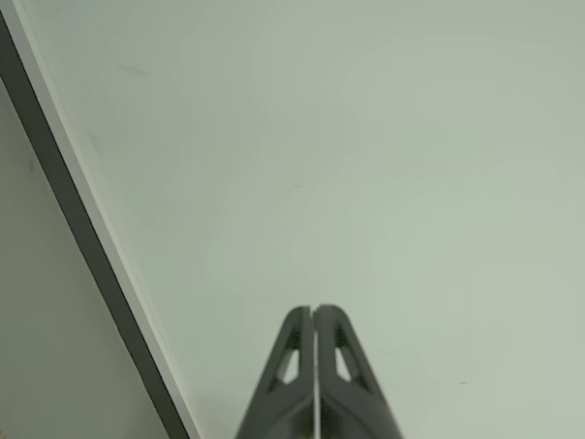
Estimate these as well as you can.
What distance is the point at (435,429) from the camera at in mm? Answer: About 851 millimeters.
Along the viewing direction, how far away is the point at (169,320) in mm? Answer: About 834 millimeters.
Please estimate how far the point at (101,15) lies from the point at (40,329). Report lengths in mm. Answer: About 443 millimeters.
